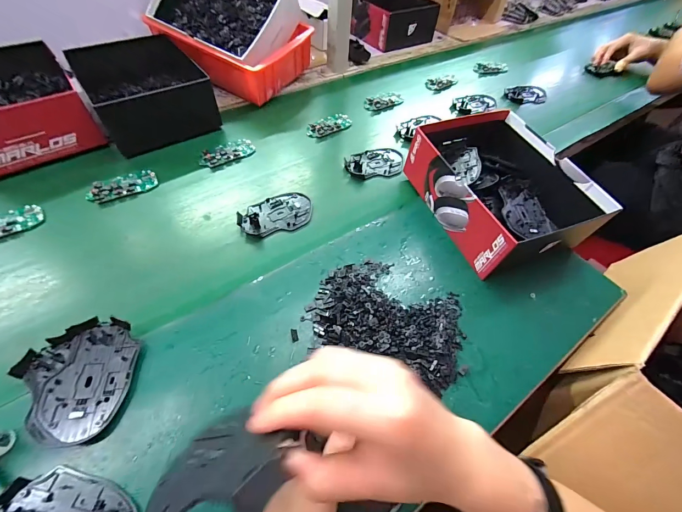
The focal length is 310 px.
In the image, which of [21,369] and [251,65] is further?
[251,65]

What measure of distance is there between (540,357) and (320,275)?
0.969 feet

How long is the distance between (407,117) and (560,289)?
0.465 metres

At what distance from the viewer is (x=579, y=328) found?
409mm

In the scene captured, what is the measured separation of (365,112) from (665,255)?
0.589 metres

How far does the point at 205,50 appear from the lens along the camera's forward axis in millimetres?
590

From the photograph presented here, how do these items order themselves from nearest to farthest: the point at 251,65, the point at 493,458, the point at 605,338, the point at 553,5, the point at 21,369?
the point at 493,458, the point at 21,369, the point at 605,338, the point at 251,65, the point at 553,5

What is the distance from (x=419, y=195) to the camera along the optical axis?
0.516 metres

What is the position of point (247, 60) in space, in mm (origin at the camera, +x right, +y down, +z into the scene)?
(-173, -362, 566)

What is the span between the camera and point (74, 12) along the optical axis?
0.943 m

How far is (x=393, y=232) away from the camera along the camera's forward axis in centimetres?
46.8

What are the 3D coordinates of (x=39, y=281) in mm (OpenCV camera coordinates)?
(-382, 32, 388)

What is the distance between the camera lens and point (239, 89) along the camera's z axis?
0.622 metres

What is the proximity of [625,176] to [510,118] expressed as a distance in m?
0.645

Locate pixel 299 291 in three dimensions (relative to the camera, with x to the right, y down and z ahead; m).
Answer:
(-0.054, 0.046, 0.397)

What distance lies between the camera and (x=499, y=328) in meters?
0.395

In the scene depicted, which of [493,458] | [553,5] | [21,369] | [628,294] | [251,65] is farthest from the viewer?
[553,5]

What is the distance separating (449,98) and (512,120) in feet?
0.868

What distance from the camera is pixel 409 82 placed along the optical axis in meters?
0.762

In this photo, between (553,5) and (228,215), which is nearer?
(228,215)

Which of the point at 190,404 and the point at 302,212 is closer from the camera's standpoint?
the point at 190,404

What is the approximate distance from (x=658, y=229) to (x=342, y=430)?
102.1 cm

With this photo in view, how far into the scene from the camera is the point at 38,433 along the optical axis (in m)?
0.287
